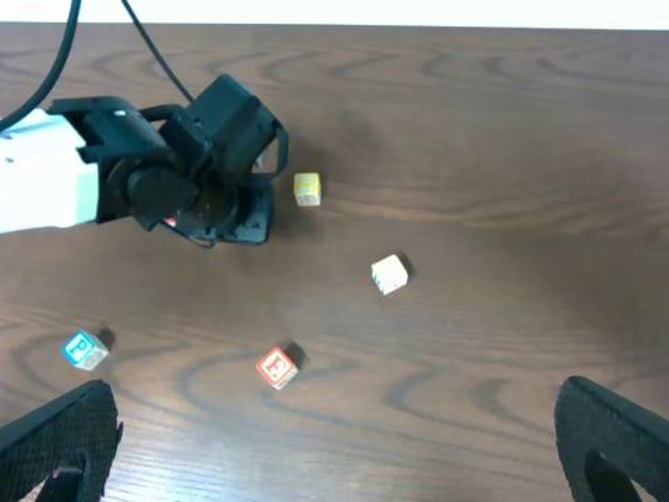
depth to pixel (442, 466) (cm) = 45
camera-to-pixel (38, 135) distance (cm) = 27
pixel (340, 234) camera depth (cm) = 57
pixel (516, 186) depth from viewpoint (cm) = 58
